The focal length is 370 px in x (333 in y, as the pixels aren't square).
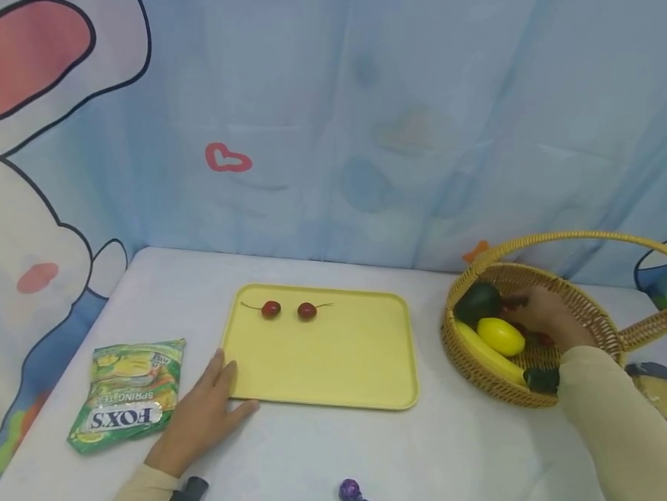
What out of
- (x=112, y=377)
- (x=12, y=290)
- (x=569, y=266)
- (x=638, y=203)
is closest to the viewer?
(x=12, y=290)

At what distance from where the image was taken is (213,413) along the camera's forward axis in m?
0.469

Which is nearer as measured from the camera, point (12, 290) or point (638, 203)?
point (12, 290)

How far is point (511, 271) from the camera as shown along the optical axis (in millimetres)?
674

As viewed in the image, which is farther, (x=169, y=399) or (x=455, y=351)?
(x=455, y=351)

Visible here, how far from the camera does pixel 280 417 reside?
526mm

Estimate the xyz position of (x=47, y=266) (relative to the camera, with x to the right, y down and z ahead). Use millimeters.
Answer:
(-392, 25, 496)

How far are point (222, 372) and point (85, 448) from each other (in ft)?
0.630

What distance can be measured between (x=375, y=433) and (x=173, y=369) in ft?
1.016

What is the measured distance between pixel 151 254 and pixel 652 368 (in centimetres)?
89.2

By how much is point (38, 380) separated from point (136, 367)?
0.128m

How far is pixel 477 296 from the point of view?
0.632 meters

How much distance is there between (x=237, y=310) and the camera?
0.642 m

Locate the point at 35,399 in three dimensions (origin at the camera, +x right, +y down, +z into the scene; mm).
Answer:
(-411, 228, 504)

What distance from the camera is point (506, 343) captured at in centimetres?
58.7

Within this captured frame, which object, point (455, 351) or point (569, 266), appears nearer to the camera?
point (455, 351)

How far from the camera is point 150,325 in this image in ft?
2.007

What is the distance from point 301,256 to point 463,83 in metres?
0.444

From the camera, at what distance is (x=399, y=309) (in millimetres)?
669

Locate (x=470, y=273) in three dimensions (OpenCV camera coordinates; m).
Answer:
(0.191, 0.035, 0.529)

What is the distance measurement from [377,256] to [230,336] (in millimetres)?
316

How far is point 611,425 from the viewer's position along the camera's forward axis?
37.4cm

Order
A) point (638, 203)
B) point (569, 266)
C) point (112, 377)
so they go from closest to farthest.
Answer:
point (112, 377), point (638, 203), point (569, 266)
